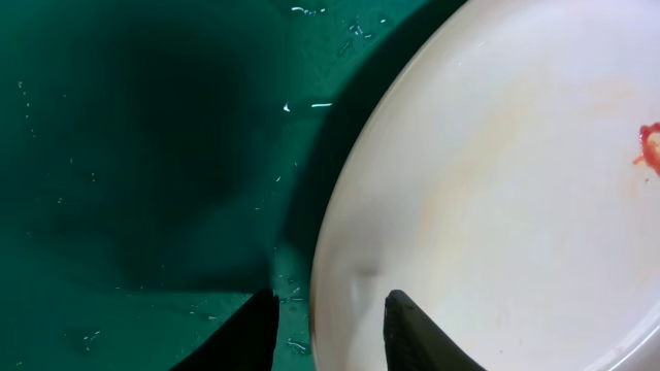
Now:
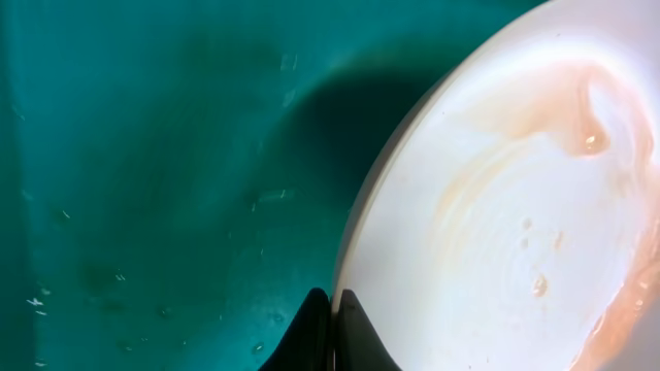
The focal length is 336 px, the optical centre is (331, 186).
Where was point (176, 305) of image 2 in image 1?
[111, 328]
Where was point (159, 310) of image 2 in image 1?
[75, 338]
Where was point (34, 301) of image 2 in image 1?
out of view
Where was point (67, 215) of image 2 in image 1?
out of view
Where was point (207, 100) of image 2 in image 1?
out of view
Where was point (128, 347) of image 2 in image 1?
out of view
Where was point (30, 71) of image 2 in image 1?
out of view
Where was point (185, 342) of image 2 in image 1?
out of view
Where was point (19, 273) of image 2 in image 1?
out of view
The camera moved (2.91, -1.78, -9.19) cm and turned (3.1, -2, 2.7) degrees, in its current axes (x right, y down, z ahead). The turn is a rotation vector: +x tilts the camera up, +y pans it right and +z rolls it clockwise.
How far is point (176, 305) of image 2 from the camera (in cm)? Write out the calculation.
Same point in image 1: (111, 328)
Lens distortion: small
Without the rotation = (111, 328) rotated by (-3.1, 2, -2.7) degrees = (129, 357)
Parallax in y = 357 - 305 = 52 px
Pixels from centre = 357 - 186 = 171 px
Depth = (focal length × move down - pixels from centre × move ahead) / parallax = (336 × (-1.78) - 171 × (-9.19)) / 52 = (-598.08 - (-1571.49)) / 52 = 973.41 / 52 = 18.7 cm
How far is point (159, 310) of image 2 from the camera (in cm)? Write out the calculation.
Same point in image 1: (75, 338)
Lens distortion: small
Without the rotation = (75, 338) rotated by (-3.1, 2, -2.7) degrees = (94, 368)
Parallax in x = 94 - 159 = -65 px
Pixels from centre = 94 - 331 = -237 px
Depth = (focal length × move right - pixels from centre × move ahead) / parallax = (336 × 2.91 - (-237) × (-9.19)) / (-65) = (977.76 - 2178.03) / (-65) = -1200.27 / (-65) = 18.5 cm
